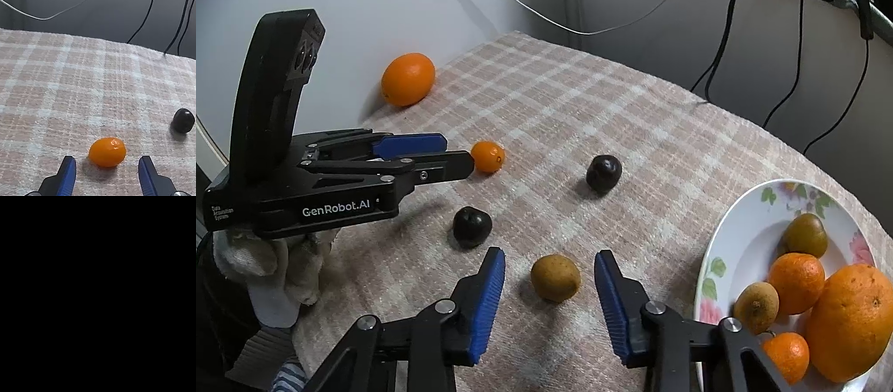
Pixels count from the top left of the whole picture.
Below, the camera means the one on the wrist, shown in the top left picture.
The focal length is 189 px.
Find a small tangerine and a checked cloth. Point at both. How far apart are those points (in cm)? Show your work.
Small tangerine: pixel (107, 152), depth ≈ 14.0 cm
Checked cloth: pixel (50, 81), depth ≈ 19.8 cm
Difference in the image plane ≈ 9.0 cm
Depth difference = 19.8 - 14.0 = 5.8 cm
Distance = √(difference in the image plane² + depth difference²) = √(9.0² + 5.8²) = 10.7 cm
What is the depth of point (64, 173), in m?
0.098
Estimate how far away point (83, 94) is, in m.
0.196
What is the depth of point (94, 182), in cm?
13.8
